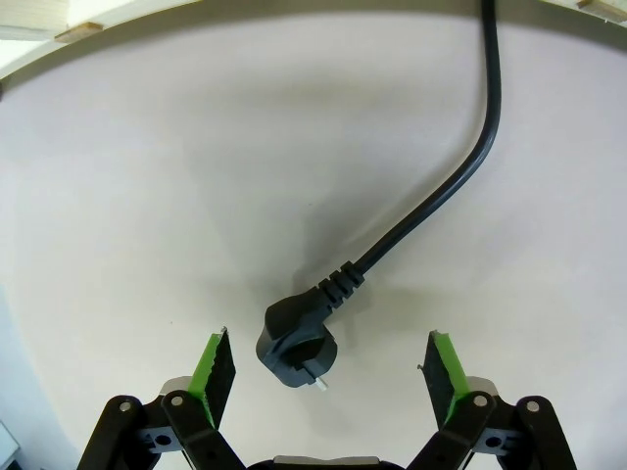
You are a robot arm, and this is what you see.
(1) Is the plug located at [292, 345] nearer to the point the photo was taken from than the spot at [139, 332]?
[1] Yes
[2] No
Solution: 1
(2) What's the straight distance from the plug located at [292, 345] over to the spot at [521, 295]?
[1] 12.5 cm
[2] 17.5 cm
Solution: 1
(3) I'm checking: the spot at [407, 267] further than 7 cm from the camera?
[1] No
[2] Yes
Solution: 2
(4) Check whether the distance from the camera to the spot at [589, 356] exceeds 12 cm.
[1] No
[2] Yes
Solution: 2
(5) From where this photo was taken, how far away is the spot at [521, 295]?
[1] 16.8 cm
[2] 7.8 cm
[3] 11.4 cm
[4] 24.8 cm
Solution: 1
(6) between the spot at [373, 122] and the spot at [254, 228] which is further from camera
[1] the spot at [254, 228]
[2] the spot at [373, 122]
Solution: 1
